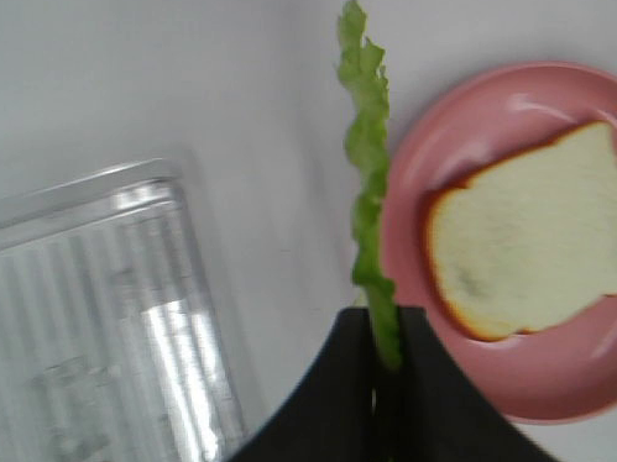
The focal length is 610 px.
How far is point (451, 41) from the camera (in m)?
0.376
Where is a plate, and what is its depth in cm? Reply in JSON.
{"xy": [568, 372], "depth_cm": 36.7}
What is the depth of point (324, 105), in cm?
36.0
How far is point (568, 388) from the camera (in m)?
0.362
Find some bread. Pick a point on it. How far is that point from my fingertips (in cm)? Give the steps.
Where the fingertips would meet: at (376, 351), depth ≈ 12.1 cm
Bread: at (534, 236), depth ≈ 34.6 cm
Forward = object depth - fingertip depth = 34.6 - 12.1 = 22.5 cm
Right of the fingertips ≈ 8.9 cm
Down from the fingertips ≈ -0.6 cm
Total distance = √(forward² + right² + down²) = √(22.5² + 8.9² + (-0.6)²) = 24.2 cm
